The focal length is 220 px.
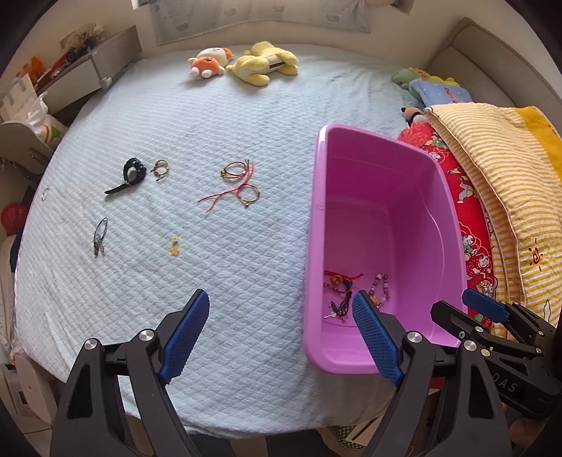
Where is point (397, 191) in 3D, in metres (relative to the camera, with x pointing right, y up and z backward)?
(0.255, 0.096, -0.420)

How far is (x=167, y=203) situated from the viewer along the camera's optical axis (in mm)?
435

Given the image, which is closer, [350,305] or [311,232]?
[311,232]

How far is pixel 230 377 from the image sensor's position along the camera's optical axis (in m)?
0.322

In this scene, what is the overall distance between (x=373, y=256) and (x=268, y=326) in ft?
0.859

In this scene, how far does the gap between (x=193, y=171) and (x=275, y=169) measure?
20.0cm

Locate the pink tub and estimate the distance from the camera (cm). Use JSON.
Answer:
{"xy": [313, 218], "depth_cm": 24.8}

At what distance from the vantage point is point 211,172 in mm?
473

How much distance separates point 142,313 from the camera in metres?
0.345

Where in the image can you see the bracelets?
(244, 185)

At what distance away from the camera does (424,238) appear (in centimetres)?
34.7

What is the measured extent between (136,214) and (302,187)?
1.299 feet

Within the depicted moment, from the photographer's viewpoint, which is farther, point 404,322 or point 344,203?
point 344,203

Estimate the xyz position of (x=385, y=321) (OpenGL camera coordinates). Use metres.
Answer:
(0.050, -0.041, -0.088)

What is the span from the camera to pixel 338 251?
0.431 m

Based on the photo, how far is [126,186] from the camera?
0.437 m

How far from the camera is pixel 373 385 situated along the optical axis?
1.072 ft

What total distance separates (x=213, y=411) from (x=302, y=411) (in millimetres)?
169

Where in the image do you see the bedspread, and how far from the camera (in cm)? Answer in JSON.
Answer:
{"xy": [211, 116], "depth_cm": 54.8}

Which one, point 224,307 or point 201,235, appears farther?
point 201,235

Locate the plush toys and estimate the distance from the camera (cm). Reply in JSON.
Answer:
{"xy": [246, 62], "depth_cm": 55.3}
